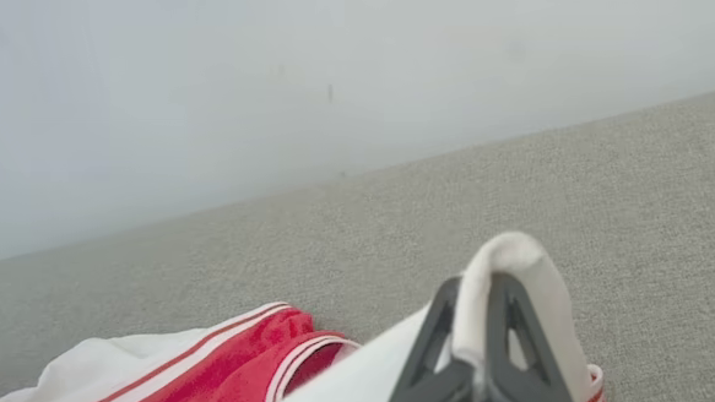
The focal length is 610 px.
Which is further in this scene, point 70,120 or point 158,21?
point 70,120

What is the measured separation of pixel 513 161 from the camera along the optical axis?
39.2cm

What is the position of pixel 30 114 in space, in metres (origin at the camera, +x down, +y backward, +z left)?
(-0.081, -0.692, 0.314)

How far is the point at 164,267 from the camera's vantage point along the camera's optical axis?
44.2 centimetres

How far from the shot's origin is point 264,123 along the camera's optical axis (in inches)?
25.43

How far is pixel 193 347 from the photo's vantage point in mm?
321

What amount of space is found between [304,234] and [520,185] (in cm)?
14.4

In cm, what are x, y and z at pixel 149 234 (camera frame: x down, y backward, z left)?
(2.8, -50.5, 15.3)

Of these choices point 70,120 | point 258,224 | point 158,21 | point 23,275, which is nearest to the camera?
point 258,224

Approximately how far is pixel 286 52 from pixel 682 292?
1.454 feet

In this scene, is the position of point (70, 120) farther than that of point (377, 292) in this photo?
Yes

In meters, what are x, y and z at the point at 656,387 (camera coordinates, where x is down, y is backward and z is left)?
(0.073, -0.212, -0.116)

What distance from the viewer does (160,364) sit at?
0.323 m

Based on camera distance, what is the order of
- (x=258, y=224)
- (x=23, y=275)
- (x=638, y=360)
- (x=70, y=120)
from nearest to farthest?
(x=638, y=360) < (x=258, y=224) < (x=23, y=275) < (x=70, y=120)

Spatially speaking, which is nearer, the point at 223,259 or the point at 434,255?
the point at 434,255

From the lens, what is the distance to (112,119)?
67.7 centimetres

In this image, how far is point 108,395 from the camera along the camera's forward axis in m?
0.321

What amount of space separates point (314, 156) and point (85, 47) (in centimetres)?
22.0

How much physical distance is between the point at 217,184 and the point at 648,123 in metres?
0.467

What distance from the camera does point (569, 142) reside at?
1.275 feet

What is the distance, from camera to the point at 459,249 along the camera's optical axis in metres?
0.330

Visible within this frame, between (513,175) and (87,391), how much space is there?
0.863 feet

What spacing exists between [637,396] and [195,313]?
0.261 metres
